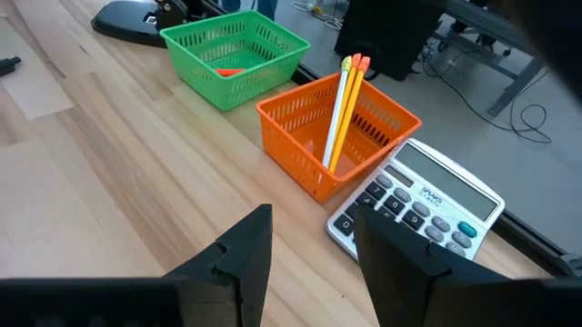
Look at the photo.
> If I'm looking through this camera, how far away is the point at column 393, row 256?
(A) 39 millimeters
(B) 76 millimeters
B
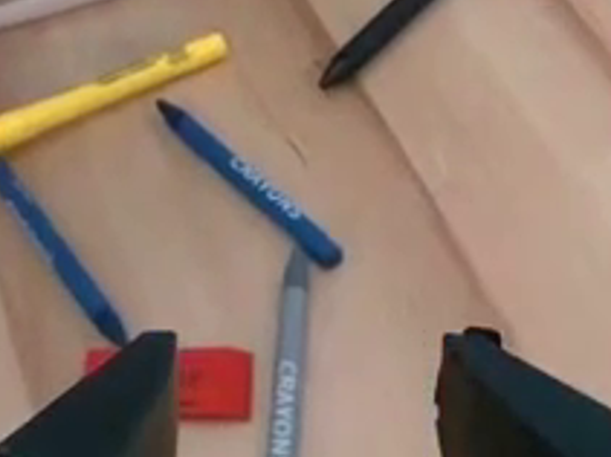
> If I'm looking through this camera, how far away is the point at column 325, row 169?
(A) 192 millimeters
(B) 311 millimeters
B
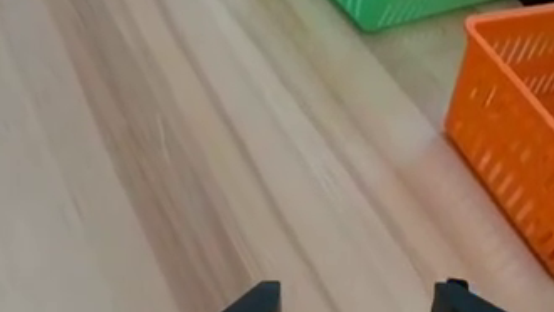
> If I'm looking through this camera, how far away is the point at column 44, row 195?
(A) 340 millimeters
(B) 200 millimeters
B
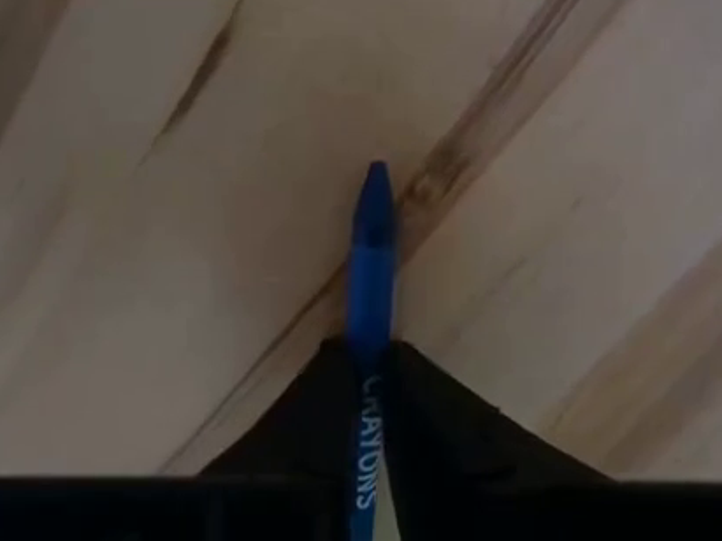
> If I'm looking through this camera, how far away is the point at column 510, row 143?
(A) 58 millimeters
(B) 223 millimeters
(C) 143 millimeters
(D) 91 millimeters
D
